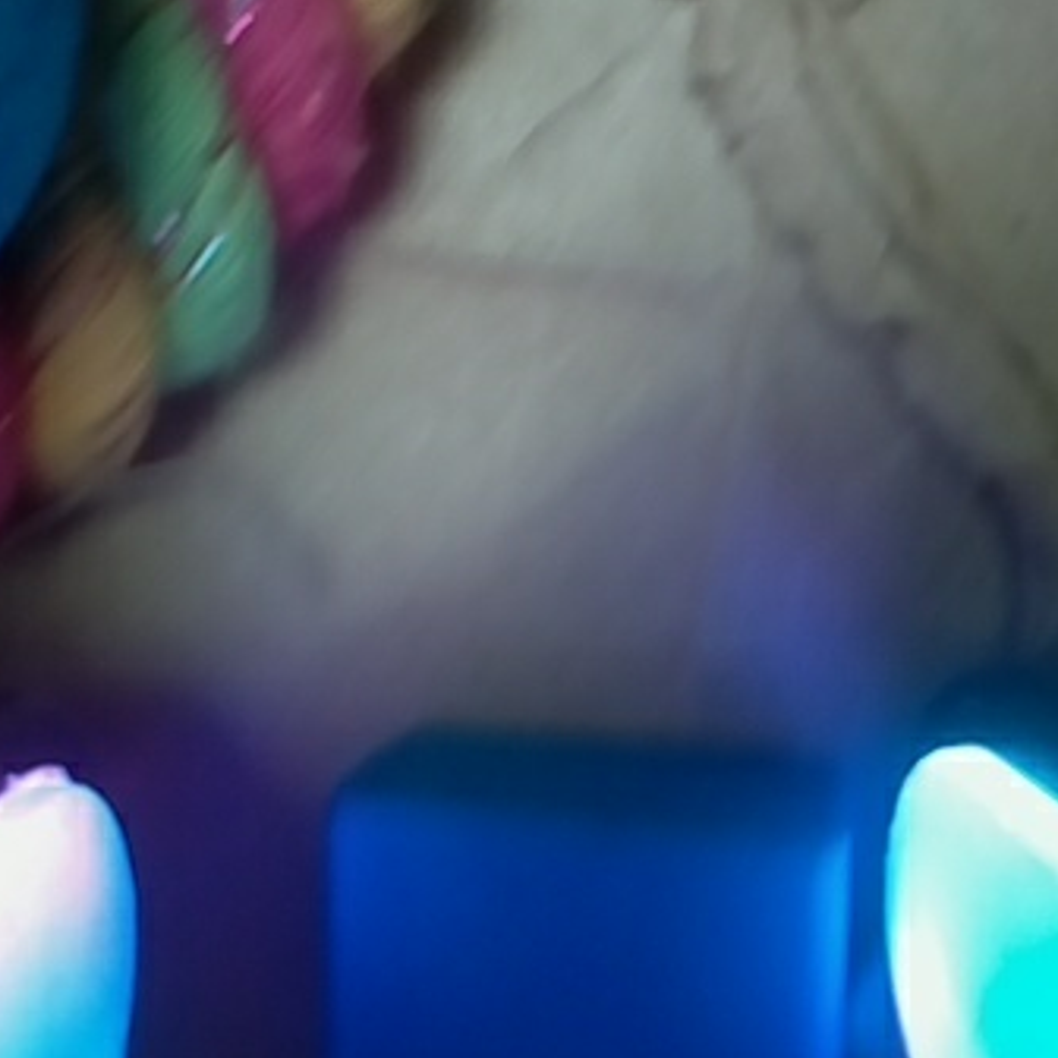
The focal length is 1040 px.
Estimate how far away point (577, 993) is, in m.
0.065
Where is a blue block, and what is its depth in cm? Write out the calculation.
Location: (587, 933)
Endpoints: (332, 936), (842, 936)
Span in pixels = 842 - 332 = 510 px
True span ~ 3.3 cm
Distance from the camera = focal length * true span / span in pixels = 1040 * 3.3 / 510 = 6.7 cm
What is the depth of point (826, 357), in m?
0.070
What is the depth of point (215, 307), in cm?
6.6
